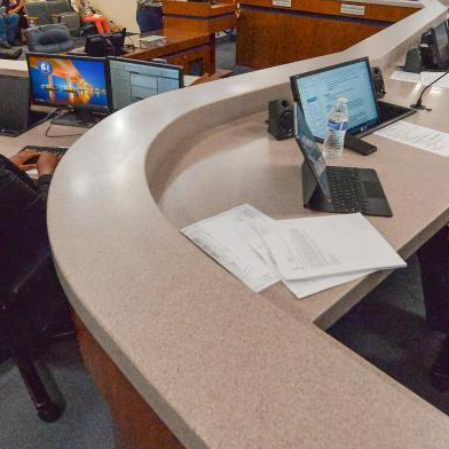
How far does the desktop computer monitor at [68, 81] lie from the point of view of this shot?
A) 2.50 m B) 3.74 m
A
